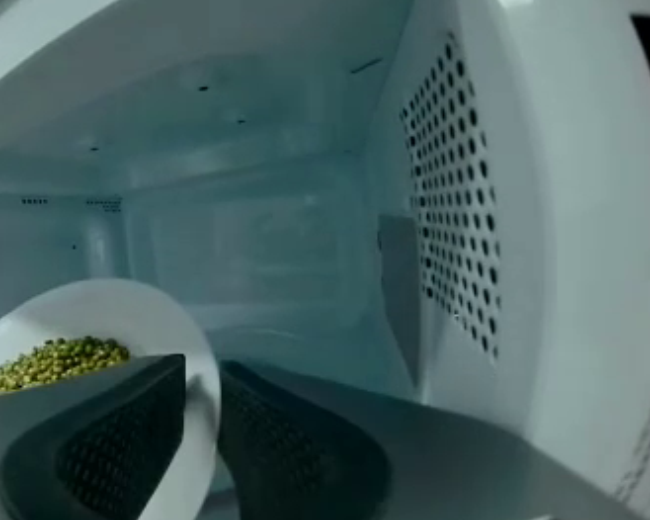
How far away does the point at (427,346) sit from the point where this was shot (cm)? 11.7 centimeters
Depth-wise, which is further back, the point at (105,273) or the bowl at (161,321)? the point at (105,273)
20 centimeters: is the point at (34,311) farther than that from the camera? no
